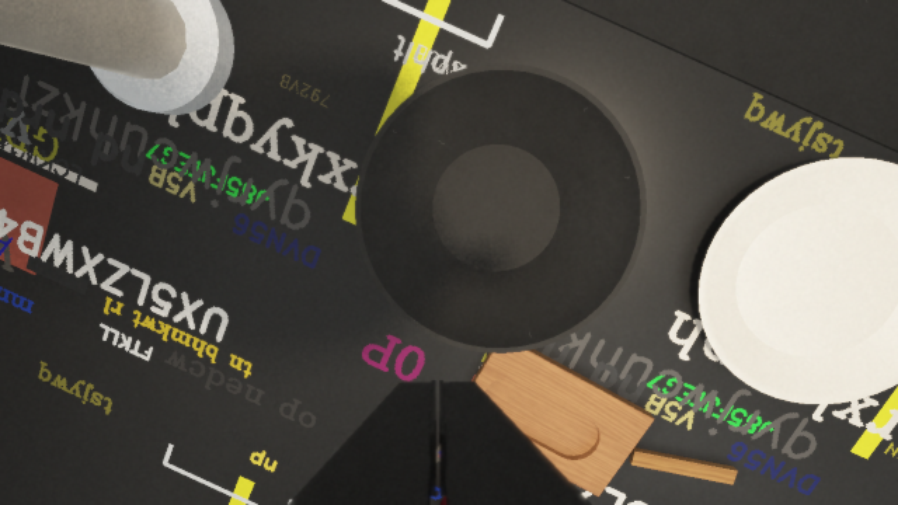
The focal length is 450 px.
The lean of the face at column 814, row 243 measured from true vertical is 90 deg.
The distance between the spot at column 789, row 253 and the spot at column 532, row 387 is 0.18 m.
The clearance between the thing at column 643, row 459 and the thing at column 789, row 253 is 0.06 m.
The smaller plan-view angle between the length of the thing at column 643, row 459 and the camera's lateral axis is 9 deg.
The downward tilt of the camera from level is 78 deg.
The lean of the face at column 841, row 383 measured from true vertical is 66 deg.
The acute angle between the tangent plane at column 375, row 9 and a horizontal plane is 0 deg.
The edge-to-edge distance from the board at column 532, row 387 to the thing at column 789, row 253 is 0.06 m.
